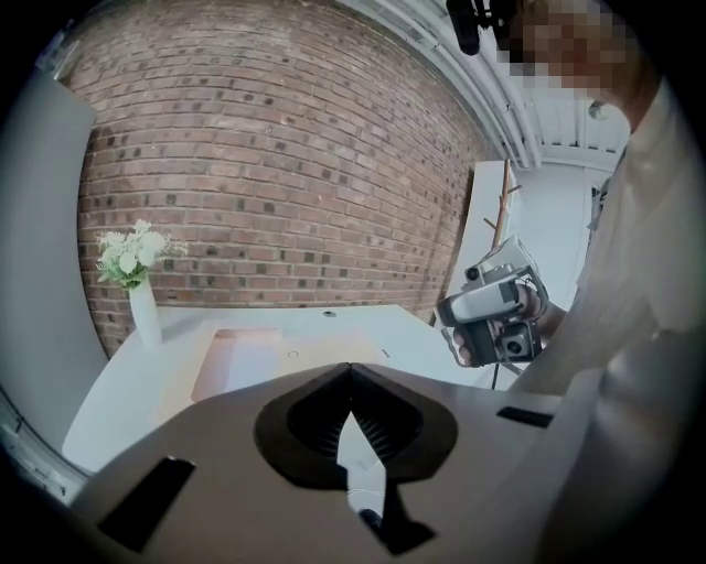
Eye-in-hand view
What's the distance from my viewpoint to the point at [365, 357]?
46.9 centimeters
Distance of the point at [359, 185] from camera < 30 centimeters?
no
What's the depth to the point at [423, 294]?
121.4 centimeters
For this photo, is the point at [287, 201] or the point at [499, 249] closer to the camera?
the point at [499, 249]
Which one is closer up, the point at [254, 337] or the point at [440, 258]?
the point at [254, 337]
